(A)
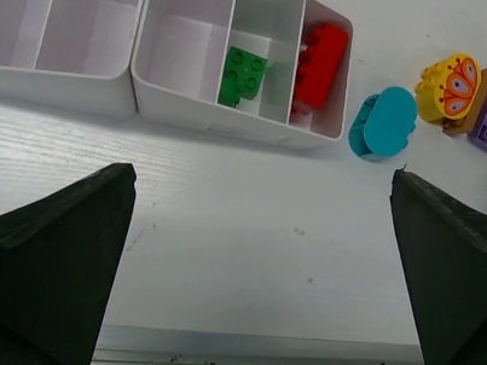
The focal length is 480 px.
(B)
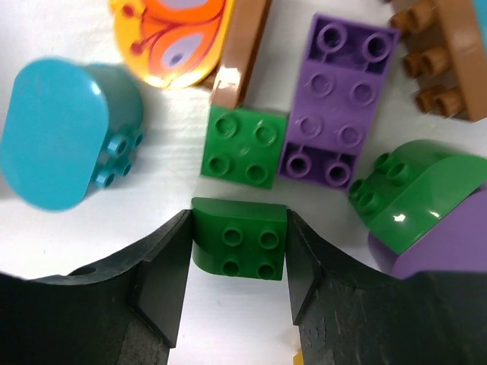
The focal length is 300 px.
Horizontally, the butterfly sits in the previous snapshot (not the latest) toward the right.
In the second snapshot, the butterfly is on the left.
